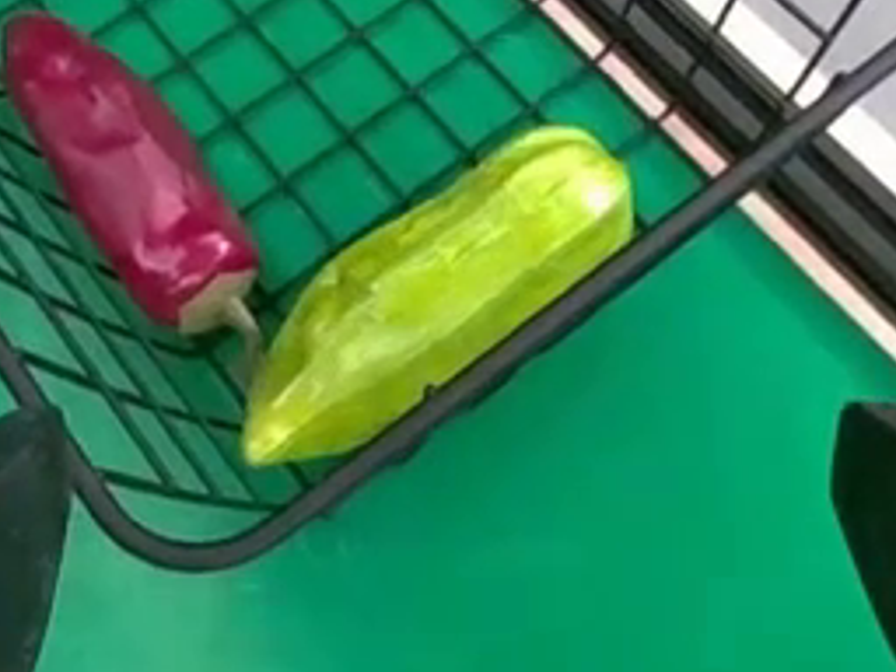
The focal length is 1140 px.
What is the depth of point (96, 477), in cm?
18.7
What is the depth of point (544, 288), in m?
0.298
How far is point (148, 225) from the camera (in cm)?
32.3
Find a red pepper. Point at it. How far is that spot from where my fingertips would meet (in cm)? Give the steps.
Where the fingertips would meet: at (473, 451), depth ≈ 10.9 cm
Red pepper: at (159, 218), depth ≈ 32.3 cm
Ahead = object depth − fingertip depth = 32.3 − 10.9 = 21.4 cm
Right of the fingertips ≈ -6.8 cm
Down from the fingertips ≈ -3.0 cm
Distance = √(ahead² + right² + down²) = √(21.4² + (-6.8)² + (-3.0)²) = 22.7 cm
